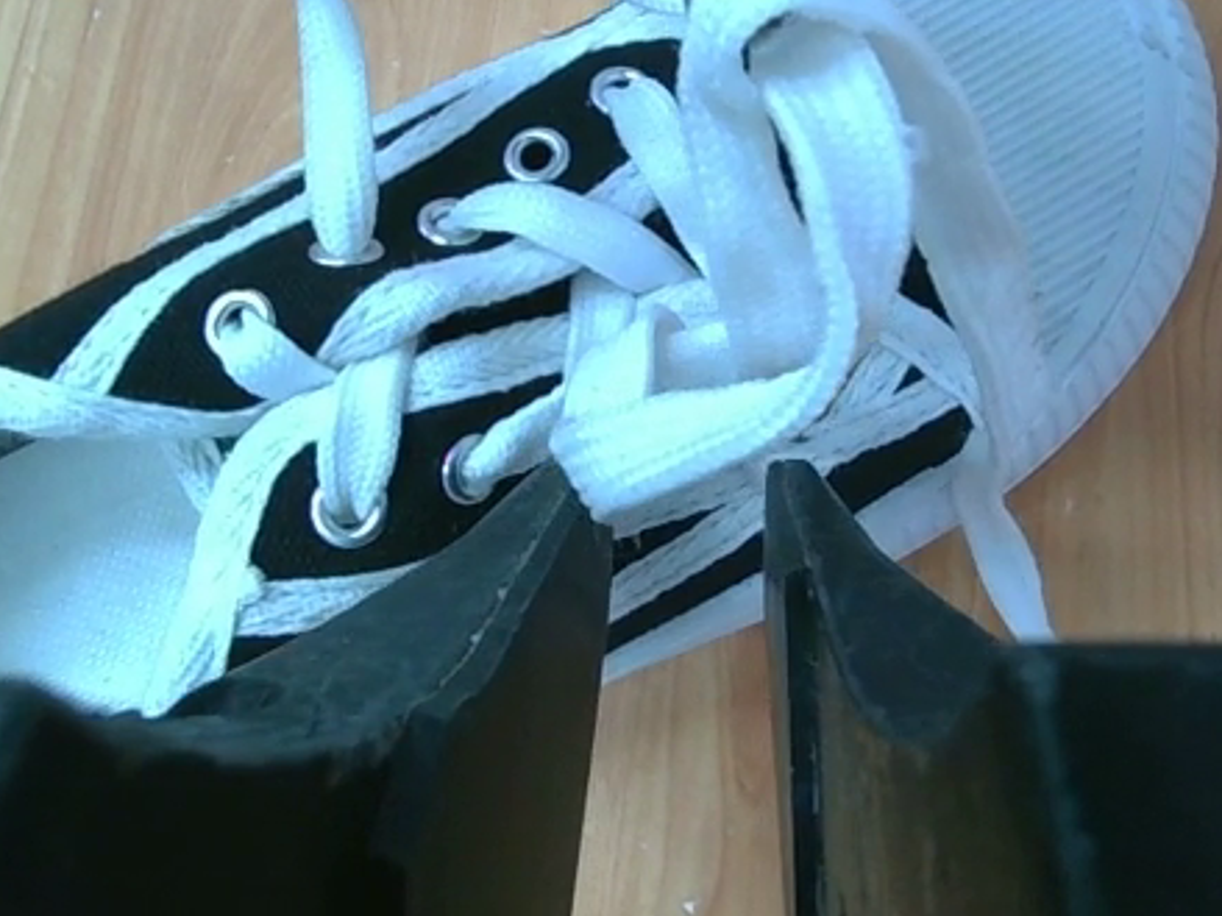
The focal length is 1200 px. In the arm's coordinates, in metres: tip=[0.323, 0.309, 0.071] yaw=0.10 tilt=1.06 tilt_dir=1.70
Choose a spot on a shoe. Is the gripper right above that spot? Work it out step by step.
Shoe: pixel (666, 260)
Spot straight below the gripper: (683, 480)
Offset right in the image ≈ -0.002 m
Offset up in the image ≈ 0.029 m
Image right, in the arm's axes = (cos(yaw), sin(yaw)) = (cos(0.10), sin(0.10)) = (0.995, 0.100)
Image up, in the arm's axes = (-sin(yaw), cos(yaw)) = (-0.100, 0.995)
Move = offset right × image right + offset up × image up = -0.002 × (0.995, 0.100) + 0.029 × (-0.100, 0.995) = (-0.005, 0.029) m
Goal = tip + move = (0.323, 0.309) + (-0.005, 0.029) = (0.318, 0.338) m
Length of the move = √((-0.005)² + 0.029²) = 0.029 m
Lined up (within 0.02 m)? 0.029 ≥ 0.02, so no
